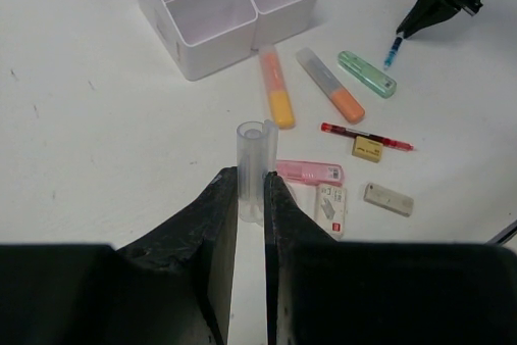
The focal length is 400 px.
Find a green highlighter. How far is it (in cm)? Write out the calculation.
Position in the image: (372, 77)
Endpoints: (338, 54), (393, 92)
Apparent size = √((393 - 338)² + (92 - 54)²) = 67 px
Actual size ≈ 8.6 cm
Depth = focal length × actual size / apparent size = 400 × 8.6 / 67 = 51.3 cm
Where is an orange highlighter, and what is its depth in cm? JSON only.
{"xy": [320, 74], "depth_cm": 50.1}
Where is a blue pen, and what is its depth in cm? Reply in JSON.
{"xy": [391, 58], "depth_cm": 54.4}
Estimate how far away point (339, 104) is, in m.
0.489
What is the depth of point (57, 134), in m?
0.430
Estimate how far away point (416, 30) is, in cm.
54.8
